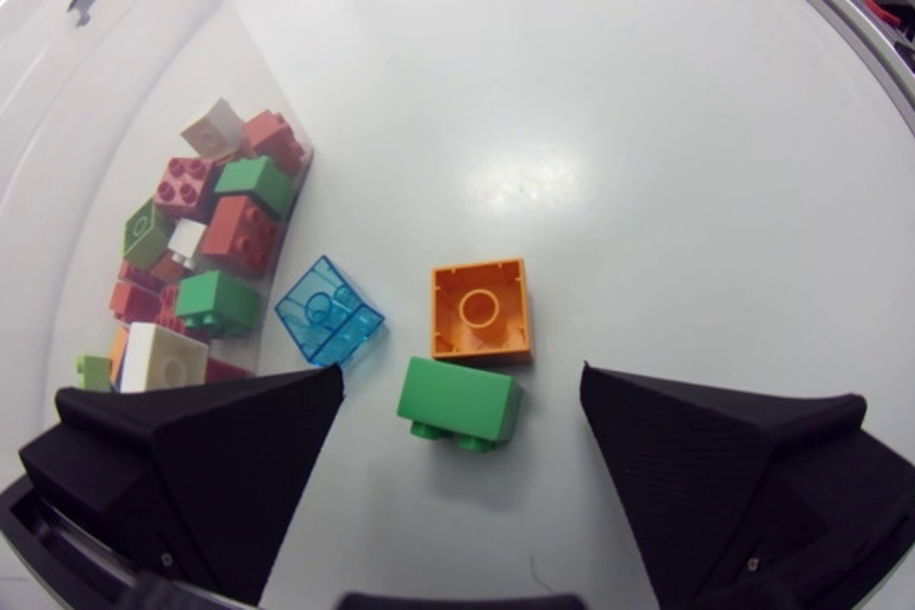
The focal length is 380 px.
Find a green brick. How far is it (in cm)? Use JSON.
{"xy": [461, 407], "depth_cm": 10.4}
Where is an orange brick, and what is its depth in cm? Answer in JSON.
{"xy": [480, 309], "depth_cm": 13.0}
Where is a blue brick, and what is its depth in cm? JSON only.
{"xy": [327, 309], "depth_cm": 14.0}
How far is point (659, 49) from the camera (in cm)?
17.9
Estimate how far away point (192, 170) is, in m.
0.123
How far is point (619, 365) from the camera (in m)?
0.126
